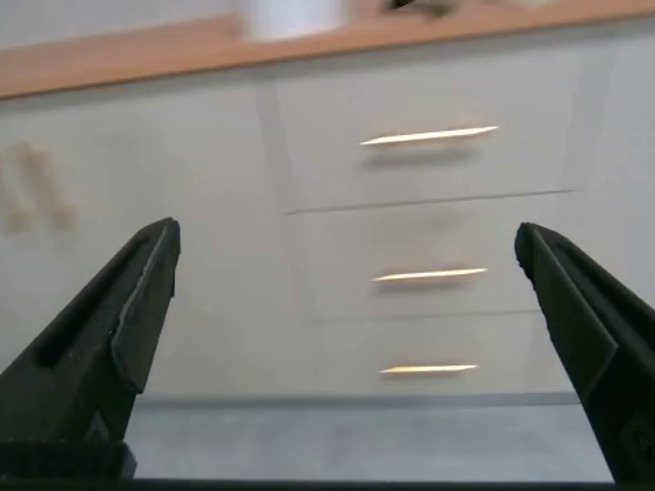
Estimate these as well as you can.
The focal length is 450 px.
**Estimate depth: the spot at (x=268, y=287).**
~0.786 m.

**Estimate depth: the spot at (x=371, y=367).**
~0.902 m.

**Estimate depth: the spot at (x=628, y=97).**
~0.567 m.

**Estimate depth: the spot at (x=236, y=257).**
~0.749 m.

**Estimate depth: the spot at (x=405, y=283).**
~0.761 m.

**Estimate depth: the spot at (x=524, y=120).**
~0.587 m.

